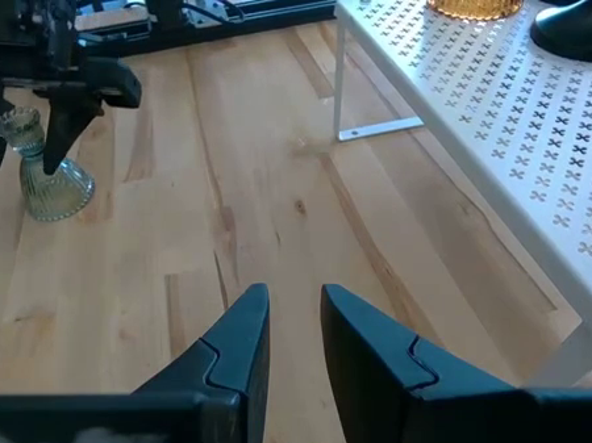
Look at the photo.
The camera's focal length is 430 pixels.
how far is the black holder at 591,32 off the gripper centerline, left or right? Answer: right 19.5 cm
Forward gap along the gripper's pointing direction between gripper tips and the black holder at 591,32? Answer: 19.9 cm
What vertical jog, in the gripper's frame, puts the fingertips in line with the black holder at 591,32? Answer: up 8.2 cm
